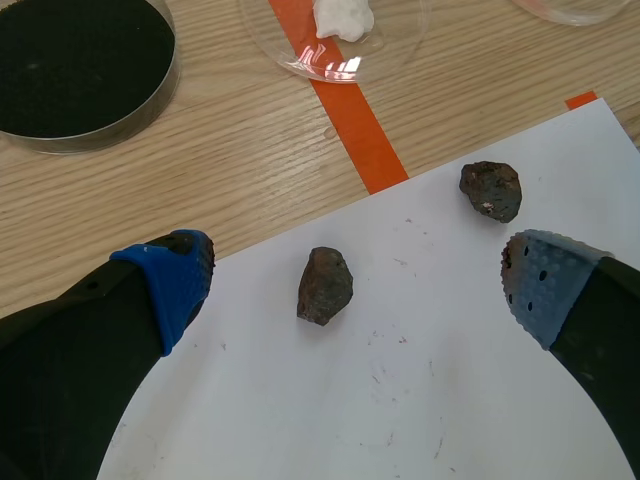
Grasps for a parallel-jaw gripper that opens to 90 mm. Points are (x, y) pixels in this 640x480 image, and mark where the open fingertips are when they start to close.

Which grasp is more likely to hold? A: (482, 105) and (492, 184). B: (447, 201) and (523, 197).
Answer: B

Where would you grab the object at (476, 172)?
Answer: [[441, 200], [526, 189]]

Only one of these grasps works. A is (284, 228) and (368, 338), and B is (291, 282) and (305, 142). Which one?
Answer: A

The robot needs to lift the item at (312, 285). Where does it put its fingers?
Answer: [[269, 280], [376, 294]]

